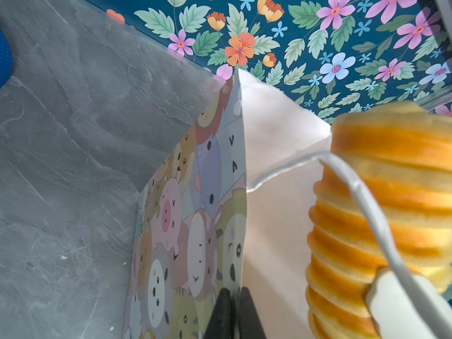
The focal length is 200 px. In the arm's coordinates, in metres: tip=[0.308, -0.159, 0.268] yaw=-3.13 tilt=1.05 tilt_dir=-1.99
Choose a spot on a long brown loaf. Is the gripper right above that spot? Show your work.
Long brown loaf: pixel (410, 150)
Going straight down, the gripper lands at: (185, 296)
Offset right in the picture ≈ 0.020 m
Offset up in the picture ≈ 0.045 m
Picture right, in the arm's axes = (cos(yaw), sin(yaw)) = (cos(-3.13), sin(-3.13)) = (-1.000, -0.012)
Picture up, in the arm's axes = (-sin(yaw), cos(yaw)) = (0.012, -1.000)
Move = offset right × picture right + offset up × picture up = 0.020 × (-1.000, -0.012) + 0.045 × (0.012, -1.000) = (-0.019, -0.045) m
Goal = tip + move = (0.308, -0.159) + (-0.019, -0.045) = (0.289, -0.204) m
Length of the move = √((-0.019)² + (-0.045)²) = 0.049 m
Lined up (within 0.02 m)? 0.049 ≥ 0.02, so no
